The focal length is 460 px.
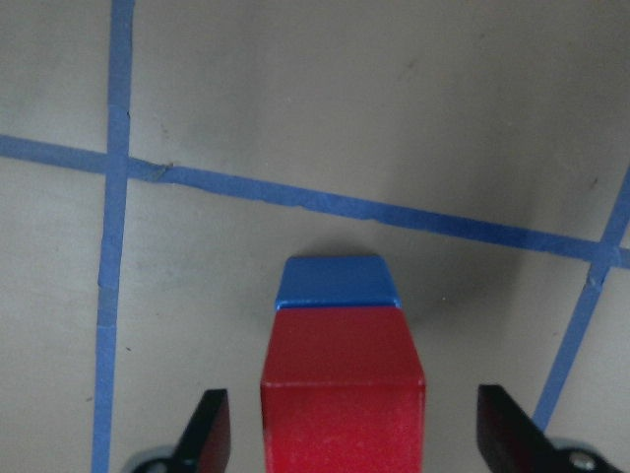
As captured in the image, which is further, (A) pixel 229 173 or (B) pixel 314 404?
(A) pixel 229 173

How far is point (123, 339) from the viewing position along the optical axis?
238 mm

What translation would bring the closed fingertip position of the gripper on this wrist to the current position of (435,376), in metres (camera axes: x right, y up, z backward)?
(0.051, -0.017, -0.083)

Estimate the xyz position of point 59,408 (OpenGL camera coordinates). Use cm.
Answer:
(-14.2, -9.5, -25.1)

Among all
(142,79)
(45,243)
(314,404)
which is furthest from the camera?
(45,243)

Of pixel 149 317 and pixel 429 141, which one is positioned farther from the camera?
pixel 149 317

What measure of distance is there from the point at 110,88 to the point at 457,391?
0.227 meters

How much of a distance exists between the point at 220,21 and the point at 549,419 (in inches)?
10.27

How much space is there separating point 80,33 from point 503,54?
0.595 feet

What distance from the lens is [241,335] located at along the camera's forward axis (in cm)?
23.7

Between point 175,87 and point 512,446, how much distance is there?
185mm

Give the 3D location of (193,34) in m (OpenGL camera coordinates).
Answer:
(-0.053, 0.086, -0.195)

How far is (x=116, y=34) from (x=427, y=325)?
0.648ft

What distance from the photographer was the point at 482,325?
0.233m

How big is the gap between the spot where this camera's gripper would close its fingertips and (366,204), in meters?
0.092

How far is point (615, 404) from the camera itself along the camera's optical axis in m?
0.247

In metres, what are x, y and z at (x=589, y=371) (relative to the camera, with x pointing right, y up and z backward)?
(0.144, -0.072, -0.241)

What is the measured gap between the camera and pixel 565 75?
0.198 meters

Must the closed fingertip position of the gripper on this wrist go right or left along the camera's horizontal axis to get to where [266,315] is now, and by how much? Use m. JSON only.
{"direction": "left", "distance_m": 0.038}

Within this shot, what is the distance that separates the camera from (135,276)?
0.748ft

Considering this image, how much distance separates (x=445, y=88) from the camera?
0.200 metres

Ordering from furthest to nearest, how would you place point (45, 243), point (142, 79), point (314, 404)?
point (45, 243) > point (142, 79) > point (314, 404)

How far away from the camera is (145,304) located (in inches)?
9.15

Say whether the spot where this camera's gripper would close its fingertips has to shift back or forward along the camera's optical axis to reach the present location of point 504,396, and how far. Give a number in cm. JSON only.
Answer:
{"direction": "back", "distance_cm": 2.3}

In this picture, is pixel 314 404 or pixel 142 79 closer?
pixel 314 404

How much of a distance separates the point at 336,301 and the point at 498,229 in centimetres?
9.2

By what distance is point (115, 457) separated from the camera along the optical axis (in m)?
0.261
